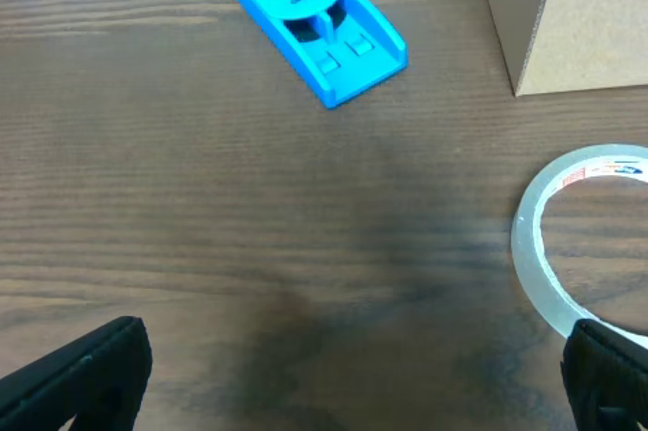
| jaw tip to the tape roll at (630, 162) distance (inches) | 6.4 |
